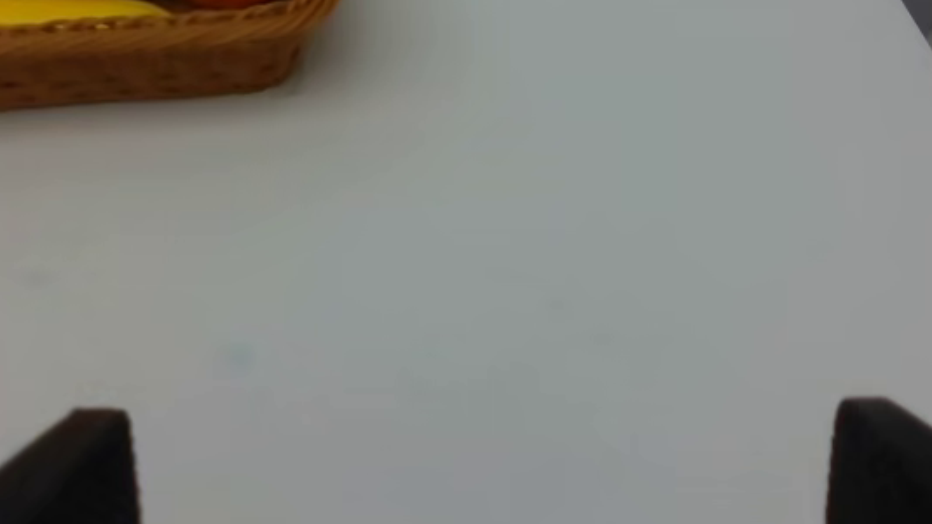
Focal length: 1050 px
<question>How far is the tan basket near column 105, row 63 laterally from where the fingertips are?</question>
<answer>15.7 cm to the left</answer>
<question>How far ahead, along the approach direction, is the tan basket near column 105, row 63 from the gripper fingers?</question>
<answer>36.0 cm</answer>
